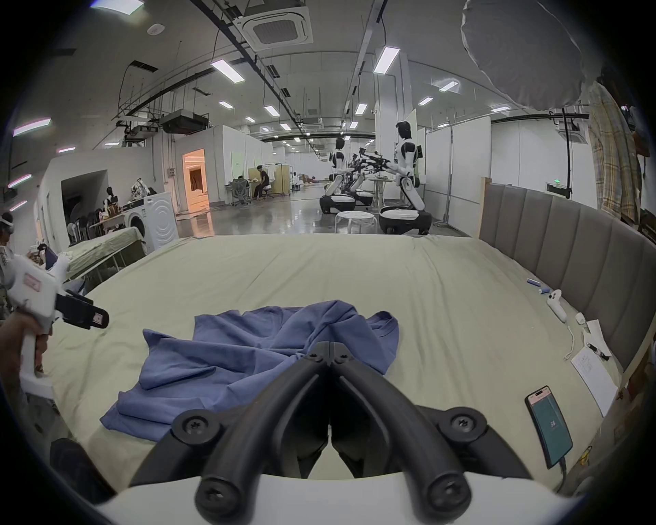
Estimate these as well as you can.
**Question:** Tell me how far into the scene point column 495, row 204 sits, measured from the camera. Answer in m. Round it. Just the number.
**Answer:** 0.77

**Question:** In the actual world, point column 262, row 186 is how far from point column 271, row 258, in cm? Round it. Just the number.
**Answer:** 719

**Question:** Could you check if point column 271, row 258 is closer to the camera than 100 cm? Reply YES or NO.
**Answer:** YES.

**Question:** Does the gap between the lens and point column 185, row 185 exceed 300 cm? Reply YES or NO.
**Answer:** YES.

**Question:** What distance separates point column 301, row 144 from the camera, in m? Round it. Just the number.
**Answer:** 6.98

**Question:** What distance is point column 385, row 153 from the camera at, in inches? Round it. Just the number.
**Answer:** 203

